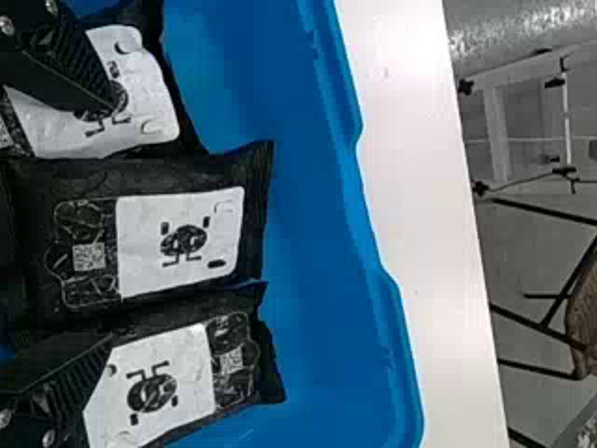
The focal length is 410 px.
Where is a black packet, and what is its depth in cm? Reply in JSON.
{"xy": [116, 234], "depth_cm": 18.5}
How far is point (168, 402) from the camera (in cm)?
20.8
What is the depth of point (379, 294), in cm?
23.1
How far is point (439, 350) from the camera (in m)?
0.378
